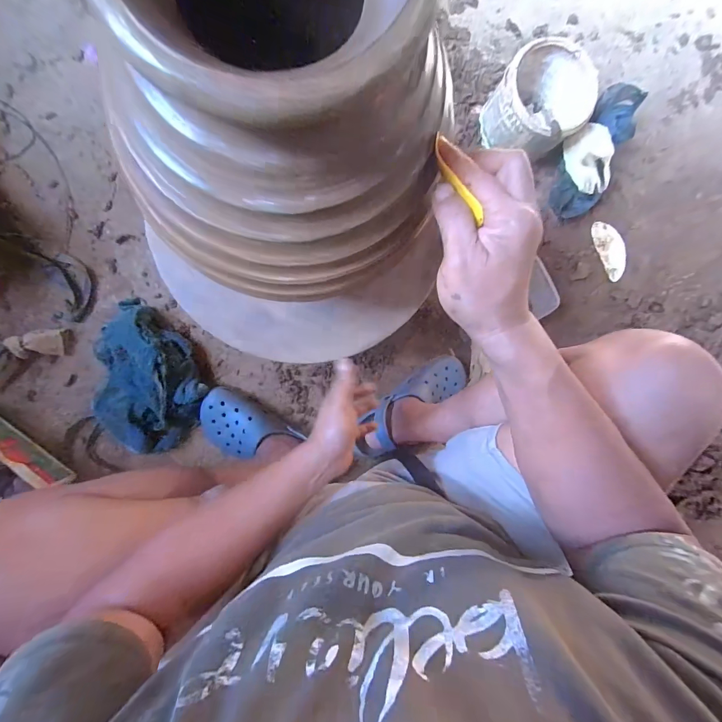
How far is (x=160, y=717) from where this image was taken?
0.177m

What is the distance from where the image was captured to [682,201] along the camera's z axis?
0.836m

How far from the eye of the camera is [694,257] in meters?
0.834

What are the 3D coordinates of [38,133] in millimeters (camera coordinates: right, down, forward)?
(-610, -430, 674)

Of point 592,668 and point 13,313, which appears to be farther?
point 13,313

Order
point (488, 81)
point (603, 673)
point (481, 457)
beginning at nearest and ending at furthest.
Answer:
point (603, 673) < point (481, 457) < point (488, 81)

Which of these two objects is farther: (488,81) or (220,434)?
(488,81)

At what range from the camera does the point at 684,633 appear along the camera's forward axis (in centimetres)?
19.3

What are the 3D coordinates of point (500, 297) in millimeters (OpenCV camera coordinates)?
(99, -45, 255)

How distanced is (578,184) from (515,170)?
0.628 meters

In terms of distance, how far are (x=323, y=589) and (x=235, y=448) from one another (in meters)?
0.477

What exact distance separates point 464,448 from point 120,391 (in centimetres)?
61.9

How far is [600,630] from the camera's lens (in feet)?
0.650

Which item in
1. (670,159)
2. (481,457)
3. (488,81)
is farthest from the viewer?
(670,159)

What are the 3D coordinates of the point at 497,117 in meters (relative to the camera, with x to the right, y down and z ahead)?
(0.271, -0.483, 0.708)

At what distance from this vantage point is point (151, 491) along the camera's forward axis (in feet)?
1.423

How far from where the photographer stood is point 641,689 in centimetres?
16.2

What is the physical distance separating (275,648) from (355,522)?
142 mm

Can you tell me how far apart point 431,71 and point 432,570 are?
1.133 feet

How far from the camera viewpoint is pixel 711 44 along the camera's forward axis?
33.08 inches

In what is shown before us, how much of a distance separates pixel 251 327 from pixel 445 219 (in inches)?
13.02

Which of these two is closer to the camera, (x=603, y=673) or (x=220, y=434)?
(x=603, y=673)

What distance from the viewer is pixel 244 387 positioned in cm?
73.3
